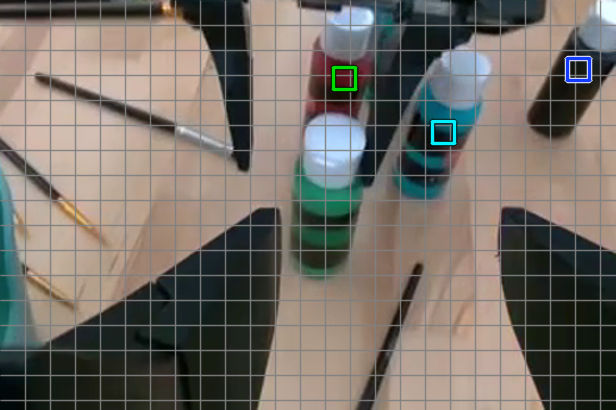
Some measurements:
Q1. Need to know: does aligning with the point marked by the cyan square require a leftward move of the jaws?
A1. No

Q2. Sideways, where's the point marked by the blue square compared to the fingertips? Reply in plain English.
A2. The off-center distance of the point marked by the blue square from the gripper centerline is 13.9 centimeters to the right.

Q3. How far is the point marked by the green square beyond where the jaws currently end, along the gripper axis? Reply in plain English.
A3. Measured along the approach axis, the fingertips are short of the point marked by the green square by 21.9 centimeters.

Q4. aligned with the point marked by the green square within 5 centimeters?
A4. Yes

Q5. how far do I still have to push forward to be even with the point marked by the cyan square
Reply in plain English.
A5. In the gripper's forward direction, the gap from the tips to the point marked by the cyan square measures 20.0 centimeters.

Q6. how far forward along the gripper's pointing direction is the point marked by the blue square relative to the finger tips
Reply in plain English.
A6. Only counting the approach direction, the point marked by the blue square is forward of the fingertip plane by 26.2 centimeters.

